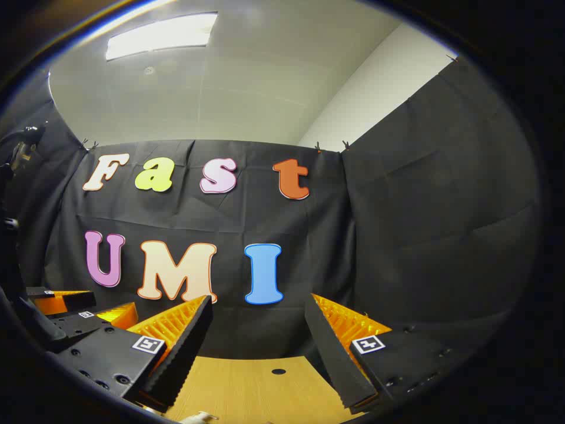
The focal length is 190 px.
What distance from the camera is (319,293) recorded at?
2.548 feet

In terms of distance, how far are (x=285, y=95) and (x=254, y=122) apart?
750 millimetres

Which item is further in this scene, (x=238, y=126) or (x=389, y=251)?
(x=238, y=126)

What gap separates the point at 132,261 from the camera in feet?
2.154

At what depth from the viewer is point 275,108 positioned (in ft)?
7.900

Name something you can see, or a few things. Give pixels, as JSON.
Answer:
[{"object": "table", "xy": [279, 371]}]

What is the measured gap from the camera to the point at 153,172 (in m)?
0.918

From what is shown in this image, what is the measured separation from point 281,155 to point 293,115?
1892 mm

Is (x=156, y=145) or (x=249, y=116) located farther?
(x=249, y=116)

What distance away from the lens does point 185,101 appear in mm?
2053

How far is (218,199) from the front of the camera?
3.059 ft

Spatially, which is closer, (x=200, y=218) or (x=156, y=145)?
(x=200, y=218)

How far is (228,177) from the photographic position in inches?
39.68

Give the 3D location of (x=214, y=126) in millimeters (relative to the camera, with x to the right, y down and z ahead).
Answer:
(-1063, -1600, 2649)

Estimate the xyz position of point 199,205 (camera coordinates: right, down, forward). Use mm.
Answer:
(-421, -41, 894)

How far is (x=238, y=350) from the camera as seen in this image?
24.14 inches

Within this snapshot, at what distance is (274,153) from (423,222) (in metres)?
0.932

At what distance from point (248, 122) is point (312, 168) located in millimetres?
2119
